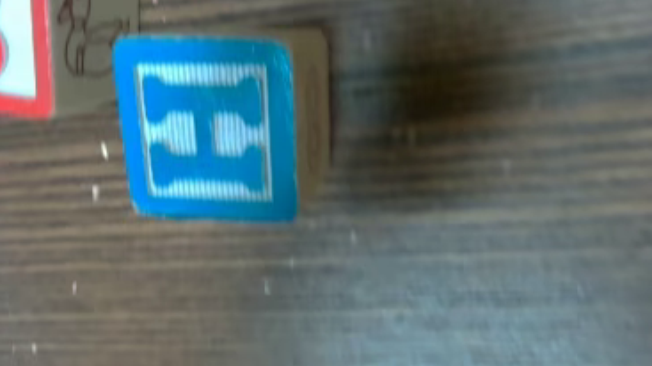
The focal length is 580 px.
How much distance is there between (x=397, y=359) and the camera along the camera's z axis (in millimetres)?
136

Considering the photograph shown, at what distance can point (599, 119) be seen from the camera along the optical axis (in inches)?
4.40

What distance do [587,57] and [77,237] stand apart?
0.121 meters

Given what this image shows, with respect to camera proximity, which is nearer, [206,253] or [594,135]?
[594,135]

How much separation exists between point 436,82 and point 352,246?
4.0 centimetres

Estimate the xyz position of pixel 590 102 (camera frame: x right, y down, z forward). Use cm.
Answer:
(5.2, -1.6, 11.1)

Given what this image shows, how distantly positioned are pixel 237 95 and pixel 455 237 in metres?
0.059

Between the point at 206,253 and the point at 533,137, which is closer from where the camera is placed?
the point at 533,137

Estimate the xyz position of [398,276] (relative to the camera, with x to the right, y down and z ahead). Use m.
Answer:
(0.017, 0.021, 0.130)

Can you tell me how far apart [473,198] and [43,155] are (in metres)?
0.099

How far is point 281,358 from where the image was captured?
14.2cm

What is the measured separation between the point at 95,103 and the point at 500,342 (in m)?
0.100

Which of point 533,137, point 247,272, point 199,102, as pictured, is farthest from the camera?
point 247,272

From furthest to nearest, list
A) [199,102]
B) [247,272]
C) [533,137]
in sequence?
[247,272] > [533,137] > [199,102]

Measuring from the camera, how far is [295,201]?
96 millimetres

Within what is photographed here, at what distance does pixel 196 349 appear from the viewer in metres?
0.146

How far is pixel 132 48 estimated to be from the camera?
9.4cm

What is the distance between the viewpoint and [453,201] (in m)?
0.122

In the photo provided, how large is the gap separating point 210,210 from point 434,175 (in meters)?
0.048

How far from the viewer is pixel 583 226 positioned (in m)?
0.118

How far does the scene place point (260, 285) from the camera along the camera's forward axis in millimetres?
137

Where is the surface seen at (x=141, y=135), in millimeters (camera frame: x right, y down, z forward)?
(-31, -8, 98)

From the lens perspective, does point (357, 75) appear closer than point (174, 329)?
Yes
